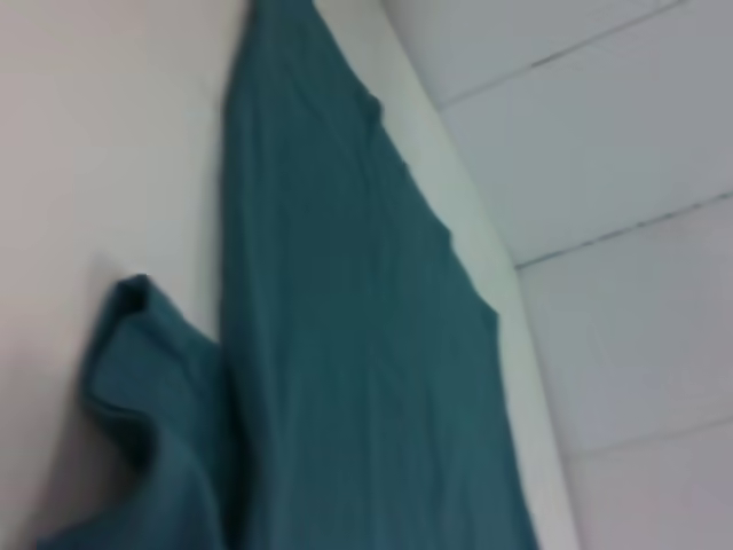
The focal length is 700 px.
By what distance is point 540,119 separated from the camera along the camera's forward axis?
1051 mm

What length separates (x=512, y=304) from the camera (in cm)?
111.2

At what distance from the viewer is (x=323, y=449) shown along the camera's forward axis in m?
0.350

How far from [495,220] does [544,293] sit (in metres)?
0.155

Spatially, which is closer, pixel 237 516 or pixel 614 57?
pixel 237 516

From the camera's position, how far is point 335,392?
1.270ft

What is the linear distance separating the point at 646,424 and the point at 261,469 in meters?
0.850

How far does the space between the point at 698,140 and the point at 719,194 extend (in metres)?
0.117

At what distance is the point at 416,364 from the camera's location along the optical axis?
0.542 metres

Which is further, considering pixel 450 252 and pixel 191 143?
pixel 450 252

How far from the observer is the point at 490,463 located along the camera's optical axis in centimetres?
64.2

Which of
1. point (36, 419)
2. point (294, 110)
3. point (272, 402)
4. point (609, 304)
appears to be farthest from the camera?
point (609, 304)

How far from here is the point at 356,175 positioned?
56.8 cm

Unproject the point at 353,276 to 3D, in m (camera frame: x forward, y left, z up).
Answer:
(0.481, 0.004, 0.002)

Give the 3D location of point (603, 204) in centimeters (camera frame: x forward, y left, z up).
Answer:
(115.8, -40.3, 12.4)

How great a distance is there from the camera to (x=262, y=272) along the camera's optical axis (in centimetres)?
35.8

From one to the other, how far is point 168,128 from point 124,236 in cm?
7.9

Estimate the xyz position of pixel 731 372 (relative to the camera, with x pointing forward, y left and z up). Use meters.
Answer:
(0.970, -0.512, -0.129)

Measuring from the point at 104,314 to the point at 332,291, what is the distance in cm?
20.8

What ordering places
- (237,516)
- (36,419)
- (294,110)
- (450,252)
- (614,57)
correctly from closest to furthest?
(36,419)
(237,516)
(294,110)
(450,252)
(614,57)

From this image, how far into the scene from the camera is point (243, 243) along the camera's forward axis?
349 millimetres

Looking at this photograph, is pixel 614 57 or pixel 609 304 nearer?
pixel 614 57

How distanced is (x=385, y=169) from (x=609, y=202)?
2.082 feet
